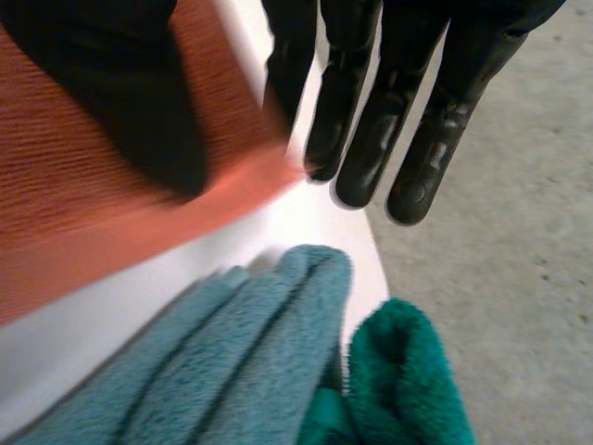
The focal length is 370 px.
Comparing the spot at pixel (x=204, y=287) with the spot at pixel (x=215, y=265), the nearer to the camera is the spot at pixel (x=204, y=287).
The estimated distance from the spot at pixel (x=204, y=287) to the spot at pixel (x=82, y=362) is 5.7 cm.
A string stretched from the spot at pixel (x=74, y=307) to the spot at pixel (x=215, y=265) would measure 8.6 cm.
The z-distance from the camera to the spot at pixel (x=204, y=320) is 15.9 cm.
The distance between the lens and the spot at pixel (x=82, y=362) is 13.9 cm.
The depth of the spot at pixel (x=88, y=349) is 14.2 cm.
